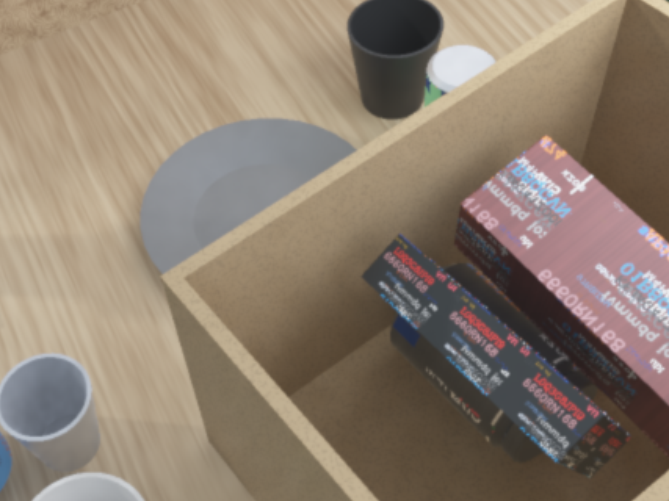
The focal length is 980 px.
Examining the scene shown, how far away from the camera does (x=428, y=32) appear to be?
893 millimetres

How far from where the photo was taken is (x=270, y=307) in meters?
0.64

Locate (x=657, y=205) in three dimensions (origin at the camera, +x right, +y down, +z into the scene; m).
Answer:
(0.243, -0.034, 0.775)

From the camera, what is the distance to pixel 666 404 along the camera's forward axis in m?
0.60

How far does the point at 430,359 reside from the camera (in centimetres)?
69.9

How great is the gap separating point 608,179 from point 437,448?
0.846ft

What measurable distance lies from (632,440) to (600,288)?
6.13 inches

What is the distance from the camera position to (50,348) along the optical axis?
30.70 inches

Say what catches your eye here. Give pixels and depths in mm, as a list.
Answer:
- cup [394,33]: 915 mm

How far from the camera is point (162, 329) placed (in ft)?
2.59

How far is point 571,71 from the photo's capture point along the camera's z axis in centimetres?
70.1

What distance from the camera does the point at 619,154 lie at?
2.548ft

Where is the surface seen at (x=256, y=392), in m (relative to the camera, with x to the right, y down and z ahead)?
(-0.041, 0.075, 0.513)
